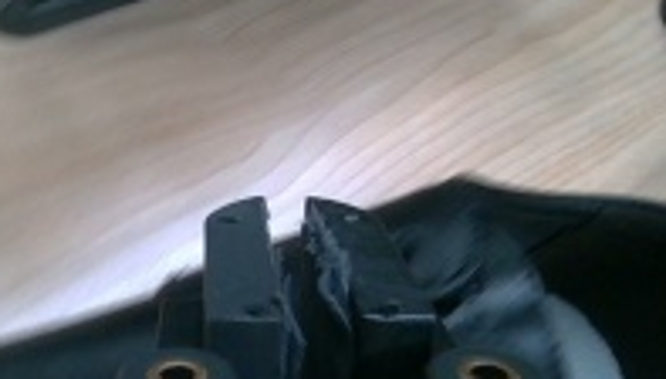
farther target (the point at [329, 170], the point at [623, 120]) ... point at [623, 120]
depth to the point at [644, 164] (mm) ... 382
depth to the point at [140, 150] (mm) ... 262
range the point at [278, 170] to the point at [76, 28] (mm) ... 97
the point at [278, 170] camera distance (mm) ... 285
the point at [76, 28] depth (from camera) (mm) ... 281
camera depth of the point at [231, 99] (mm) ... 294
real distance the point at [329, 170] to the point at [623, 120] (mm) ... 176
